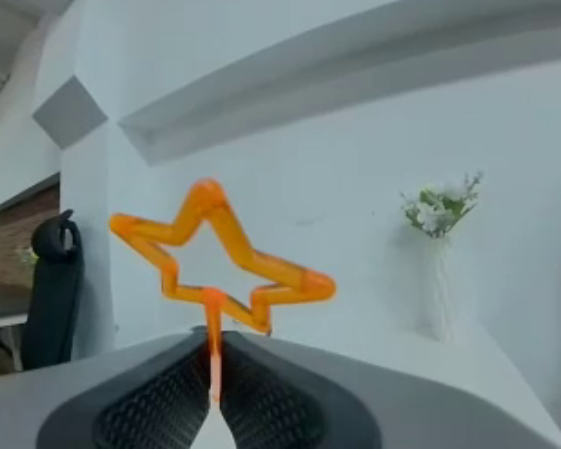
Q1. What is the depth value of the spot at 253,164 (meters)?
A1. 0.778 m.

Q2. What is the depth value of the spot at 4,166 (meters)?
A2. 1.390 m.

Q3. What is the depth value of the spot at 425,51 (meters)?
A3. 0.602 m.

